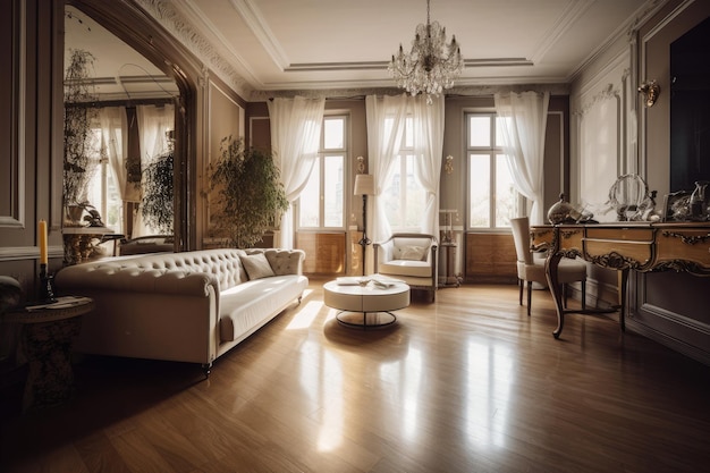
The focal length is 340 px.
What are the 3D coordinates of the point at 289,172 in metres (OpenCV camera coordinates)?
(-0.92, -0.90, 4.78)

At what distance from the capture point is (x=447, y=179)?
4750mm

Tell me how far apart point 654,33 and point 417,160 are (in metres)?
2.55

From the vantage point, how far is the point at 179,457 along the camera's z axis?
1.21 m

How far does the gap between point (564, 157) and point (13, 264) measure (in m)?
5.52

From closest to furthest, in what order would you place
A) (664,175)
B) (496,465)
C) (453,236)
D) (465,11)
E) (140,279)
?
(496,465) < (140,279) < (664,175) < (465,11) < (453,236)

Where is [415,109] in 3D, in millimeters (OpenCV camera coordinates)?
(835, -1747, 4660)

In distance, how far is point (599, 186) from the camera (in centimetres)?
382

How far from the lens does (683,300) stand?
235cm

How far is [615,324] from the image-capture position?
288cm

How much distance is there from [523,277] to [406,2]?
2739mm

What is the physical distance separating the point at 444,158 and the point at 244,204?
276cm

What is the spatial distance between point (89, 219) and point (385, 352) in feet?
6.90

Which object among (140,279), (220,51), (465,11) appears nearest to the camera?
(140,279)

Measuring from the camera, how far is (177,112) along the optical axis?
10.5 feet

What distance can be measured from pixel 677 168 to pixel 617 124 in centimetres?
128

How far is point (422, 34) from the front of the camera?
292 cm

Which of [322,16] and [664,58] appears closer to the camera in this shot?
[664,58]

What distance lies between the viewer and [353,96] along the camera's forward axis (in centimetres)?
480

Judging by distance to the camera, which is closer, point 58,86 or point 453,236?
point 58,86

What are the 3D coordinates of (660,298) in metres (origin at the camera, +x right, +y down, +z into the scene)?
(2.32, 0.47, 2.57)

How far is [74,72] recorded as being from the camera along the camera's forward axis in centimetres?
209

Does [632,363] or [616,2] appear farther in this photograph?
[616,2]
